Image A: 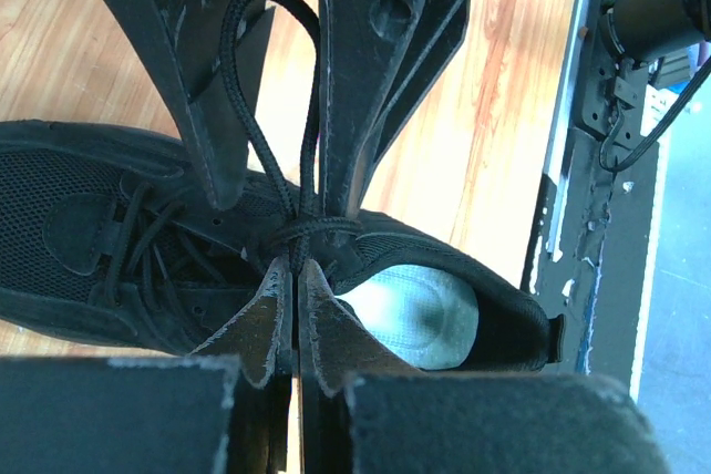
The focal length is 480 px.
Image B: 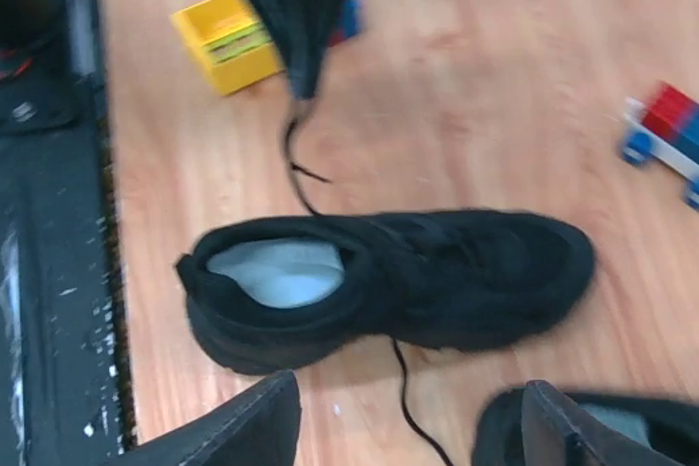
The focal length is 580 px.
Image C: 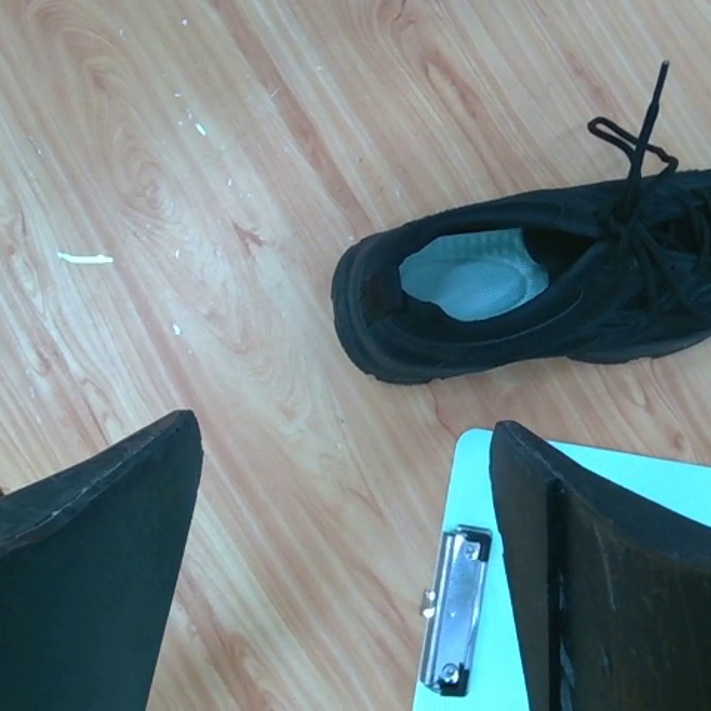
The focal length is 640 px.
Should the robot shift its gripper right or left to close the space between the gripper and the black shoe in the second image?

Right

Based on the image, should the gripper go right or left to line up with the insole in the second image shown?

Left

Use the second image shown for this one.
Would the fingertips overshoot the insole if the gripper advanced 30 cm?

Yes

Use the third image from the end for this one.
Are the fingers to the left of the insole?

Yes

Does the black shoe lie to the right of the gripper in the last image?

Yes

